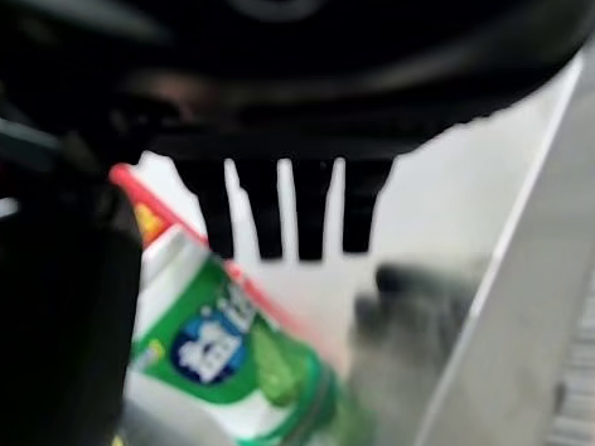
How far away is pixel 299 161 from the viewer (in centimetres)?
11.0

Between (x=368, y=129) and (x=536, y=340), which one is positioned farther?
(x=536, y=340)

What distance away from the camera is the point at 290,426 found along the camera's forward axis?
13.2 centimetres

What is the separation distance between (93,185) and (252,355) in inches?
3.65

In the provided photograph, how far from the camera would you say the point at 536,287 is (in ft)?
0.402

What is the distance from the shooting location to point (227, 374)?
0.432ft

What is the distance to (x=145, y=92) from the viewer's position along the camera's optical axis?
0.180ft

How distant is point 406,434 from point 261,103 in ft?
0.367

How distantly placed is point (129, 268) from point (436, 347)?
10.7 centimetres

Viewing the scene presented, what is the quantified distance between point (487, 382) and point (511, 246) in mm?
46

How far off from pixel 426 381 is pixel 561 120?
0.117 m

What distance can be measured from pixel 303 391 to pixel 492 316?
69 mm

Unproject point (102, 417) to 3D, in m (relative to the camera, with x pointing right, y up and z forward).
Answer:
(-0.036, -0.036, 0.068)

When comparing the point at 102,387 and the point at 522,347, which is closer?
the point at 102,387

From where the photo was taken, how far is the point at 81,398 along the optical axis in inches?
2.45

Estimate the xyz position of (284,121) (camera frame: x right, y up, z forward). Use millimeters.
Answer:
(-2, 17, 63)

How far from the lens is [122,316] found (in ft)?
0.230

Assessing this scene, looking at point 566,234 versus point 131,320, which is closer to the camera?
point 131,320

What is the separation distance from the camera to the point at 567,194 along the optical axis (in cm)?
14.0

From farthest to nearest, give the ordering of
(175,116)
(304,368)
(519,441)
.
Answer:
(304,368) → (519,441) → (175,116)

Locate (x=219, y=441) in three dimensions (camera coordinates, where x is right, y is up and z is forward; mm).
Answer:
(-34, -97, 164)

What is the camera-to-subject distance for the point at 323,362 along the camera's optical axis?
15.7 cm

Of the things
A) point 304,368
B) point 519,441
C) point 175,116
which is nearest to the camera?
point 175,116
